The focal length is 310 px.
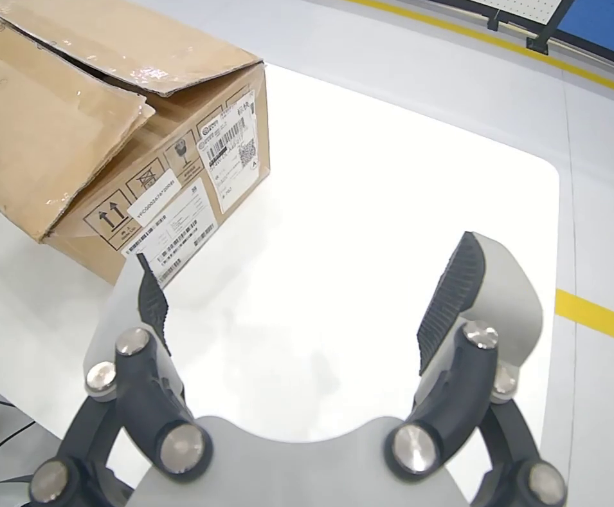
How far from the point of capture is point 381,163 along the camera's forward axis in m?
0.439

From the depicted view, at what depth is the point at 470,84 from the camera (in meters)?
1.543

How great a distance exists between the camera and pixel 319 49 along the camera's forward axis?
5.204 feet

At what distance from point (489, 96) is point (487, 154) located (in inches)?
55.96

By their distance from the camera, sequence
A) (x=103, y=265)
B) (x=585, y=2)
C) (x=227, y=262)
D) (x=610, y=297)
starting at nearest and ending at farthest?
1. (x=103, y=265)
2. (x=227, y=262)
3. (x=610, y=297)
4. (x=585, y=2)

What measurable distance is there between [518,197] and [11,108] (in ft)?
1.906

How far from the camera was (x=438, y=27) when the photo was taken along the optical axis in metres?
1.748

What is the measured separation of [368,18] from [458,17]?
0.630m

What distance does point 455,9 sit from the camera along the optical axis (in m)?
1.791

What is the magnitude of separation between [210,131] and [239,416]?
10.48 inches

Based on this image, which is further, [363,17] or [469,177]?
[363,17]

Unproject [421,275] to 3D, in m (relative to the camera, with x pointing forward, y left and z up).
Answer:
(0.370, -0.134, -0.029)

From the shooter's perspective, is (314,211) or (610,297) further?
(610,297)

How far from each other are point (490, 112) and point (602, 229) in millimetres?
728

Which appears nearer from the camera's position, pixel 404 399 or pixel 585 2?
pixel 404 399

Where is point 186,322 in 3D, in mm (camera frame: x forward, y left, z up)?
(337, 129, -74)

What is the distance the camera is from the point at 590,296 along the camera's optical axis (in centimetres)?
102.7

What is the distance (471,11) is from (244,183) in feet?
7.446

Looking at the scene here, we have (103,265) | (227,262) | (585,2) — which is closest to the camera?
(103,265)

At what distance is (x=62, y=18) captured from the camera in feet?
0.891

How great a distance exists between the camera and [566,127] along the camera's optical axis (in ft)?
4.706

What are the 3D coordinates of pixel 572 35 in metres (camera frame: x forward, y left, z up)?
(1.587, -1.606, 1.297)

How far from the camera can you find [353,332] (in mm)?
340
